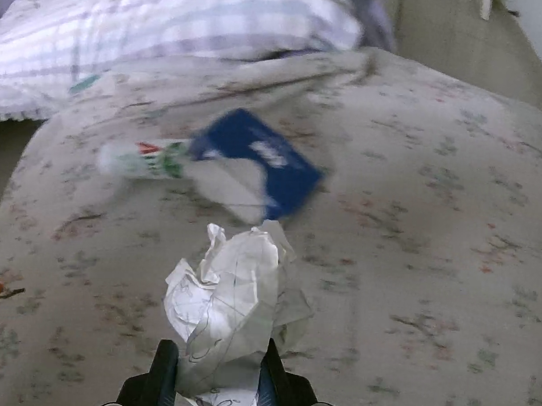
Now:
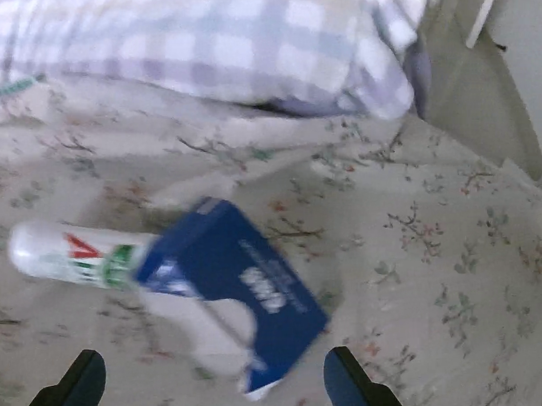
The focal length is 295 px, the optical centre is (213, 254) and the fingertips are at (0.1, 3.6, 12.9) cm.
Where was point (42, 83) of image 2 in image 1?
[109, 72]
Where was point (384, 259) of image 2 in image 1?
[370, 147]
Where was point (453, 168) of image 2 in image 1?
[426, 85]
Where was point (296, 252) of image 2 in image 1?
[298, 146]
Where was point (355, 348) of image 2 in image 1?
[350, 201]
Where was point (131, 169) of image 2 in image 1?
[181, 117]
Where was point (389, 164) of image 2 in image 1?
[366, 86]
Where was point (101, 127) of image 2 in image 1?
[156, 88]
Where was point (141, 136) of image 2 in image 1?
[183, 88]
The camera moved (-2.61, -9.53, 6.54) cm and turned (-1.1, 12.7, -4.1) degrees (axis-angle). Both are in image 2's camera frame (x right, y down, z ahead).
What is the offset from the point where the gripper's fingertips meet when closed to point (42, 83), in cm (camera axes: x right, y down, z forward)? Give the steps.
Same point in image 1: (109, 72)
Lens distortion: too large to triangulate
Depth ≈ 19.8 cm
Right of the camera ≈ -15.3 cm
Down from the camera ≈ -15.3 cm
From the fingertips = (right, down, depth) - fingertips = (-15.3, -15.3, 19.8) - (0.1, 3.6, 12.9) = (-15.4, -18.9, 6.9) cm
Between the fingers? no
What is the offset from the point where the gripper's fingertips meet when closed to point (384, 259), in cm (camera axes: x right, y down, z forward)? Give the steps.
Same point in image 1: (370, 147)
Lens distortion: too large to triangulate
Depth ≈ 17.8 cm
Right of the camera ≈ 11.7 cm
Down from the camera ≈ 0.3 cm
From the fingertips = (right, down, depth) - fingertips = (11.7, 0.3, 17.8) - (0.1, 3.6, 12.9) = (11.6, -3.3, 4.9) cm
Between the fingers? no
